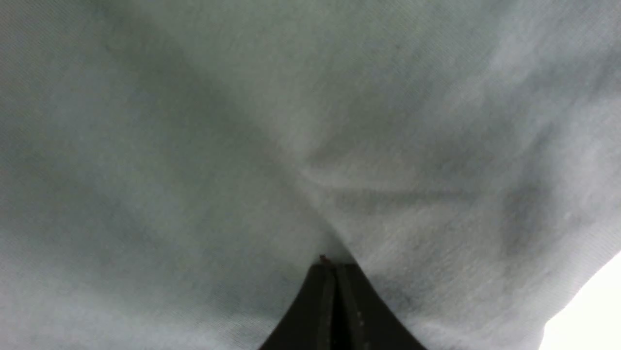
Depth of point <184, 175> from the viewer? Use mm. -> ~108mm
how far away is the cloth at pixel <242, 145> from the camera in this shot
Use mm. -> ~106mm
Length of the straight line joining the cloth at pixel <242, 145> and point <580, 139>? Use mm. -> ~80mm
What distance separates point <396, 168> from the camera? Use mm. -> ~107mm
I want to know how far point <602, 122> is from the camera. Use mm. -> ~104mm
